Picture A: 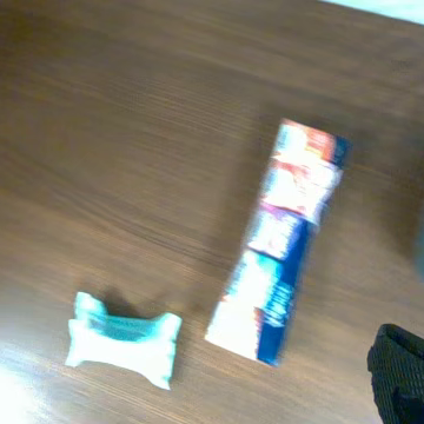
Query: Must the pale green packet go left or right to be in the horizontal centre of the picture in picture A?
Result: right
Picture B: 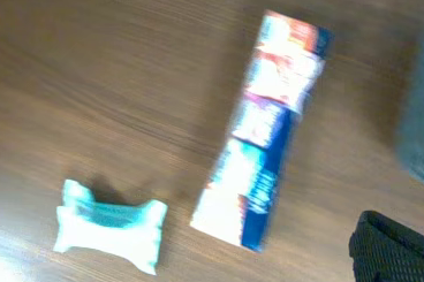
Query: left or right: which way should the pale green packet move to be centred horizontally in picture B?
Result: right
